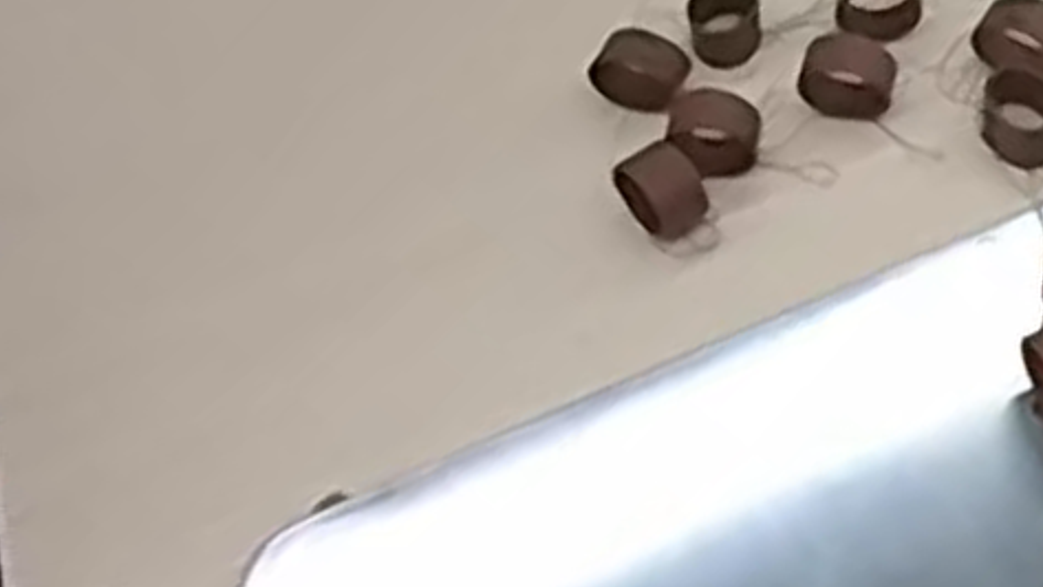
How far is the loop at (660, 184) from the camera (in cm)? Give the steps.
Opposite edges: (638, 150), (689, 235)
True span ≈ 3.3 cm
Span in pixels = √((689 - 638)² + (235 - 150)²) = 99 px
Focal length ≈ 1570 px
Depth = focal length · true span / span in pixels = 1570 · 3.3 / 99 = 52.3 cm
